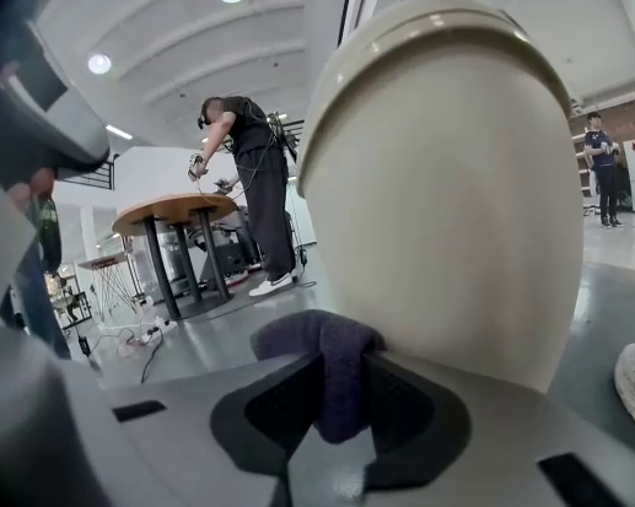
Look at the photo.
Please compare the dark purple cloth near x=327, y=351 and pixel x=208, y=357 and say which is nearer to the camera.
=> dark purple cloth near x=327, y=351
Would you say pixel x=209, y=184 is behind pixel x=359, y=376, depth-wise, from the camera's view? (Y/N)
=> Y.
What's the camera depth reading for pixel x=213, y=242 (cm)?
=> 136.0
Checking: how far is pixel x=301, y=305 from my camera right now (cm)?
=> 92.5
